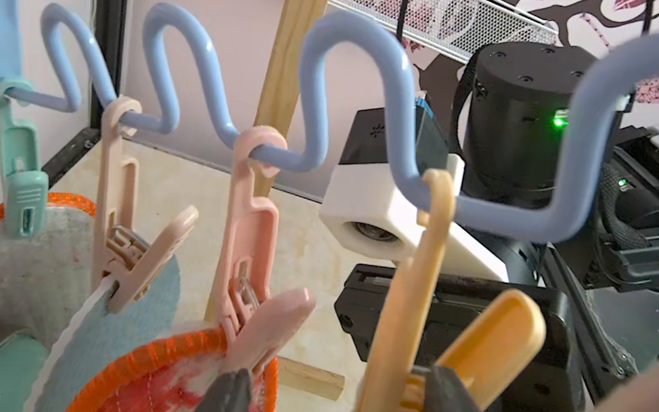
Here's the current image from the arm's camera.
**Depth order question: does point column 648, row 263 come after point column 458, row 60 going away from the camera? (yes/no)**
No.

**Give the 3D distance separating point column 110, row 9 and point column 288, row 398. A rough figure will do.**
About 21 inches.

**Please identify which of point column 505, row 158 and point column 288, row 398 is nearest the camera.**
Point column 505, row 158.

**the depth at point column 110, row 9? A rough figure will do.**
About 24 inches.

